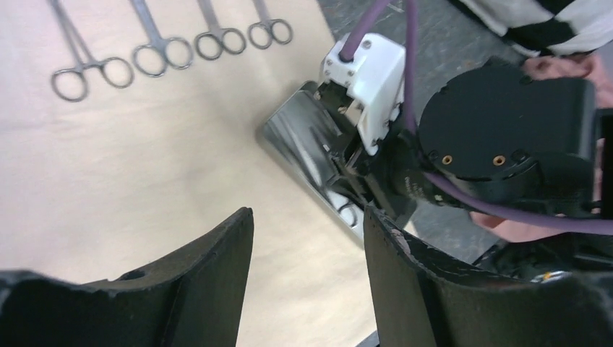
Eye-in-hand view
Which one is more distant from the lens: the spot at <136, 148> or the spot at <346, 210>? The spot at <346, 210> is further.
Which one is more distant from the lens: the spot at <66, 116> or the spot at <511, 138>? The spot at <66, 116> is further.
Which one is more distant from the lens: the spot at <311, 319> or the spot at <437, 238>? The spot at <437, 238> is further.
